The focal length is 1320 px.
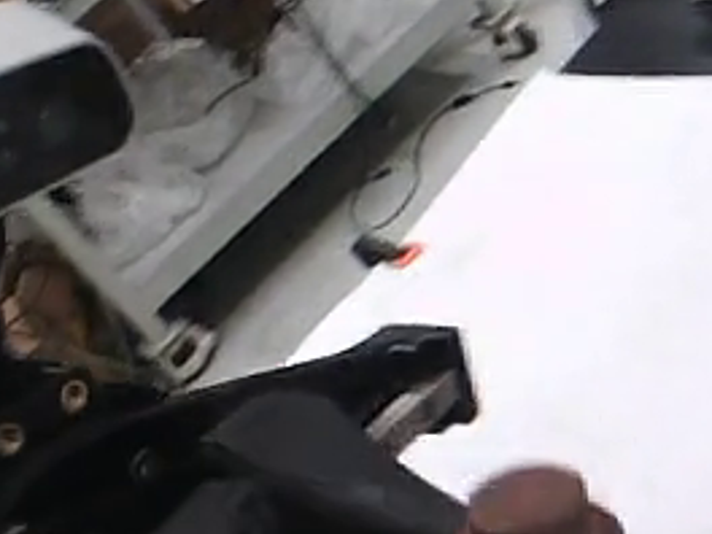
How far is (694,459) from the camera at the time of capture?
51.8cm

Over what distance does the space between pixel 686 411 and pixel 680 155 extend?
18.8 centimetres

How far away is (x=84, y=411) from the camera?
0.24 metres

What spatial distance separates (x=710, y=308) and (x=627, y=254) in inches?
3.04

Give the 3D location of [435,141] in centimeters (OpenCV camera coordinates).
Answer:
(15.9, -25.2, 264.2)

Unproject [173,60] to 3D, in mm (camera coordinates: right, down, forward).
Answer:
(-377, -432, 2806)

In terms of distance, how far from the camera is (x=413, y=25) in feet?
8.84

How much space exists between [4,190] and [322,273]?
2300 mm

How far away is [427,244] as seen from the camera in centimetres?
77.6

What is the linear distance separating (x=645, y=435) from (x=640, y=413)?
14 mm

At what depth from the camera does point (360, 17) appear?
8.951 ft

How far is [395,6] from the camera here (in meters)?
2.71

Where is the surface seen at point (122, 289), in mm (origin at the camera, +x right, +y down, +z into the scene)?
(-424, 41, 2503)

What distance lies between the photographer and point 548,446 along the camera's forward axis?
577 millimetres

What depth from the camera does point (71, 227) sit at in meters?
2.47

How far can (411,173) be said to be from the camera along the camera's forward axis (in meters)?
2.59
